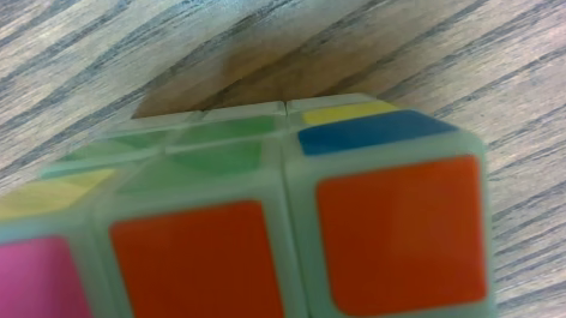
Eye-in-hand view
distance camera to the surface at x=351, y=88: 3.5 inches
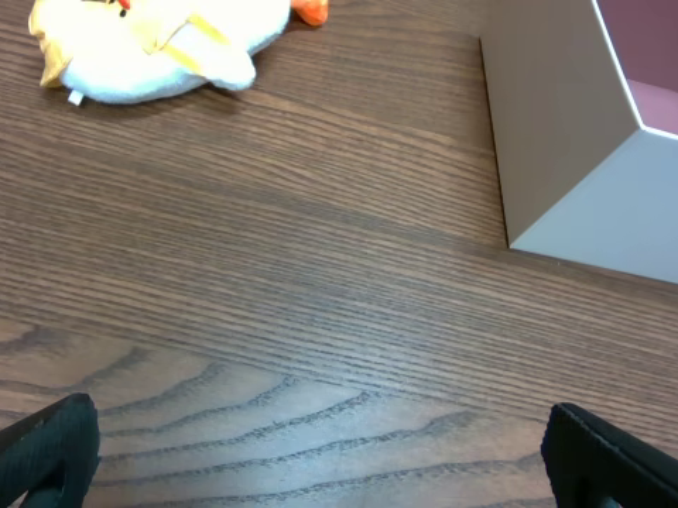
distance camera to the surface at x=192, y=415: 6.6 inches
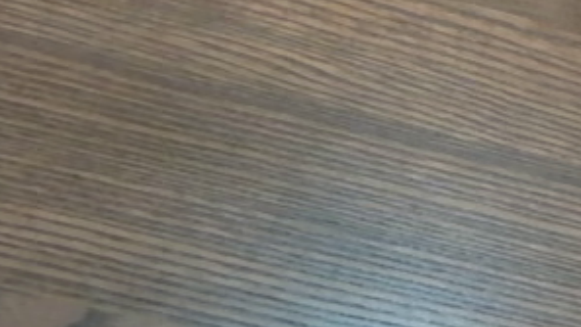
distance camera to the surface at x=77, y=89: 8.7 inches
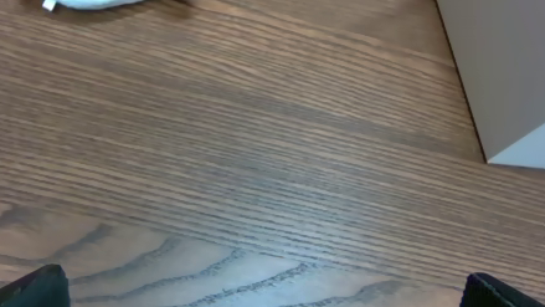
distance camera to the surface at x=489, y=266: 8.4 inches
